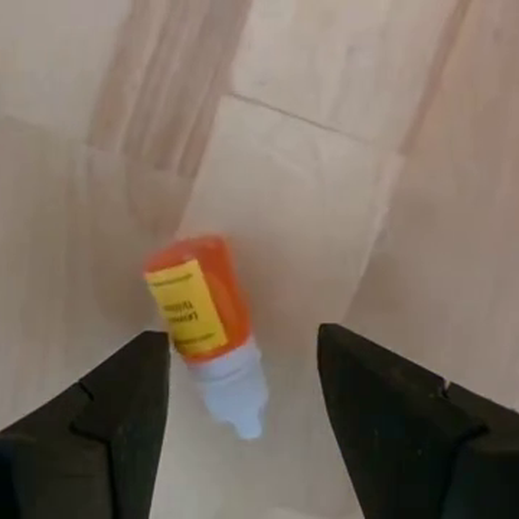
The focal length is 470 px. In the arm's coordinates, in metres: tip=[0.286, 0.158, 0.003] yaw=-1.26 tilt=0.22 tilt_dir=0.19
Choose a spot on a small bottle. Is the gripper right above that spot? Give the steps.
Small bottle: pixel (189, 268)
Going straight down, the gripper lands at: (245, 339)
Offset right in the picture: about -0.014 m
Offset up in the picture: about 0.019 m
Picture right, in the arm's axes = (cos(yaw), sin(yaw)) = (cos(-1.26), sin(-1.26)) = (0.306, -0.952)
Picture up, in the arm's axes = (-sin(yaw), cos(yaw)) = (0.952, 0.306)
Move = offset right * picture right + offset up * picture up = -0.014 * (0.306, -0.952) + 0.019 * (0.952, 0.306) = (0.014, 0.019) m
Target = tip + move = (0.286, 0.158) + (0.014, 0.019) = (0.300, 0.177) m
Length of the move = sqrt(0.014^2 + 0.019^2) = 0.024 m
Lined up (within 0.02 m)? 0.024 >= 0.02, so no
